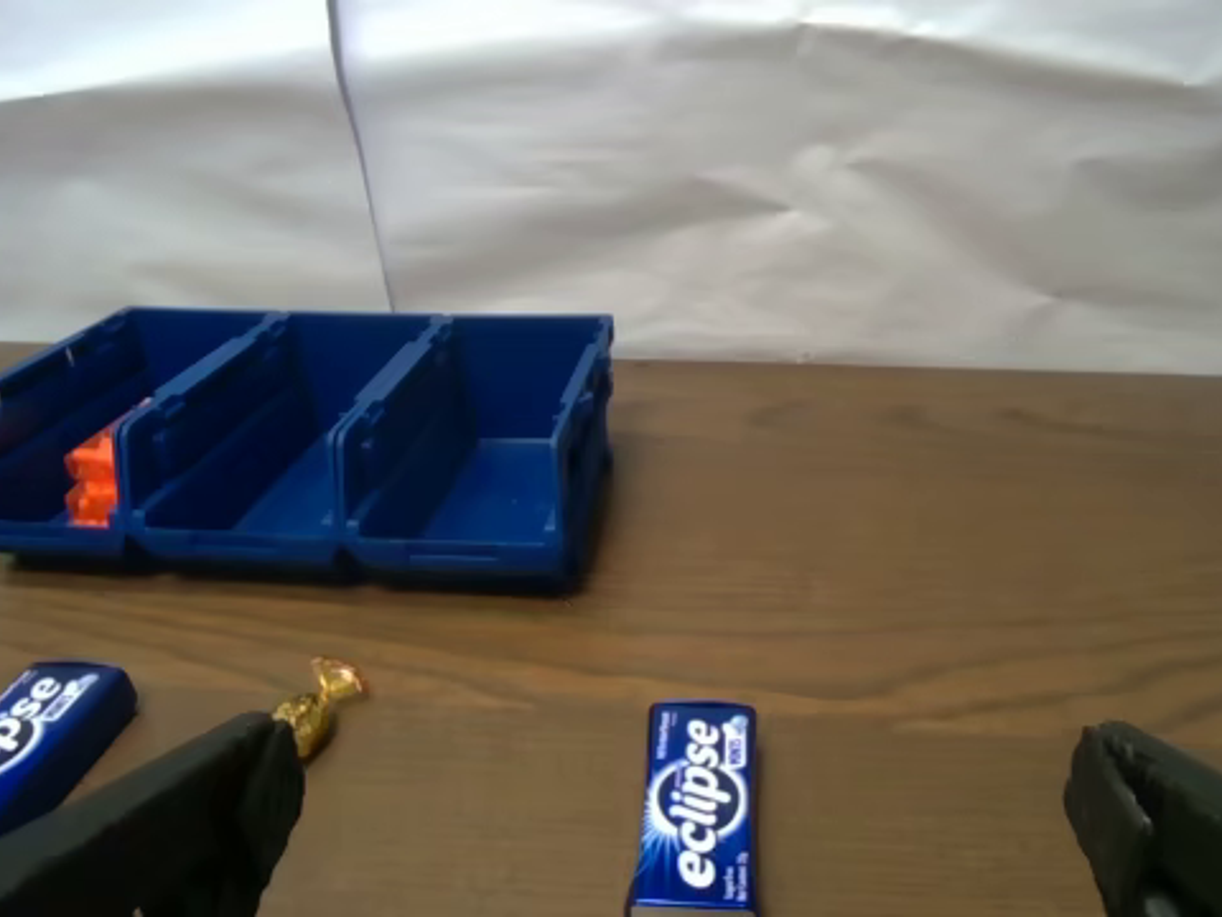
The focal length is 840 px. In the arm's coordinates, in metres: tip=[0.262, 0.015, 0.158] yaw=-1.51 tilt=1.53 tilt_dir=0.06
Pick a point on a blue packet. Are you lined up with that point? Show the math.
Blue packet: pixel (8, 767)
Where the gripper would land if lowered vertically: below the image
Error right in the image ≈ -0.233 m
Error up in the image ≈ 0.112 m
Image right, in the arm's axes = (cos(yaw), sin(yaw)) = (cos(-1.51), sin(-1.51)) = (0.061, -0.998)
Image up, in the arm's axes = (-sin(yaw), cos(yaw)) = (0.998, 0.061)
Move = error right · image right + error up · image up = -0.233 · (0.061, -0.998) + 0.112 · (0.998, 0.061) = (0.098, 0.239) m
New position = tip + move = (0.262, 0.015) + (0.098, 0.239) = (0.360, 0.254) m
Length of the move = √(0.098² + 0.239²) = 0.258 m
Lined up (within 0.02 m)? 0.258 ≥ 0.02, so no
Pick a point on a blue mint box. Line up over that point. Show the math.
Blue mint box: pixel (698, 841)
Where the gripper would land if lowered vertically: below the image
Error right in the image ≈ -0.002 m
Error up in the image ≈ 0.088 m
Image right, in the arm's axes = (cos(yaw), sin(yaw)) = (cos(-1.51), sin(-1.51)) = (0.061, -0.998)
Image up, in the arm's axes = (-sin(yaw), cos(yaw)) = (0.998, 0.061)
Move = error right · image right + error up · image up = -0.002 · (0.061, -0.998) + 0.088 · (0.998, 0.061) = (0.088, 0.007) m
New position = tip + move = (0.262, 0.015) + (0.088, 0.007) = (0.350, 0.022) m
Length of the move = √(0.088² + 0.007²) = 0.088 m
Lined up before moving (within 0.02 m)? 0.088 ≥ 0.02, so no
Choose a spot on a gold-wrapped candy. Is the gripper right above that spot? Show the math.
Gold-wrapped candy: pixel (314, 724)
Where the gripper would land if lowered vertically: below the image
Error right in the image ≈ -0.145 m
Error up in the image ≈ 0.144 m
Image right, in the arm's axes = (cos(yaw), sin(yaw)) = (cos(-1.51), sin(-1.51)) = (0.061, -0.998)
Image up, in the arm's axes = (-sin(yaw), cos(yaw)) = (0.998, 0.061)
Move = error right · image right + error up · image up = -0.145 · (0.061, -0.998) + 0.144 · (0.998, 0.061) = (0.135, 0.153) m
New position = tip + move = (0.262, 0.015) + (0.135, 0.153) = (0.397, 0.168) m
Length of the move = √(0.135² + 0.153²) = 0.204 m
Lined up (within 0.02 m)? 0.204 ≥ 0.02, so no
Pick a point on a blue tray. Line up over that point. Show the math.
Blue tray: pixel (380, 444)
Where the gripper would land if lowered vertically: below the image
Error right in the image ≈ -0.150 m
Error up in the image ≈ 0.264 m
Image right, in the arm's axes = (cos(yaw), sin(yaw)) = (cos(-1.51), sin(-1.51)) = (0.061, -0.998)
Image up, in the arm's axes = (-sin(yaw), cos(yaw)) = (0.998, 0.061)
Move = error right · image right + error up · image up = -0.150 · (0.061, -0.998) + 0.264 · (0.998, 0.061) = (0.254, 0.166) m
New position = tip + move = (0.262, 0.015) + (0.254, 0.166) = (0.516, 0.181) m
Length of the move = √(0.254² + 0.166²) = 0.303 m
Lined up before moving (within 0.02 m)? 0.303 ≥ 0.02, so no
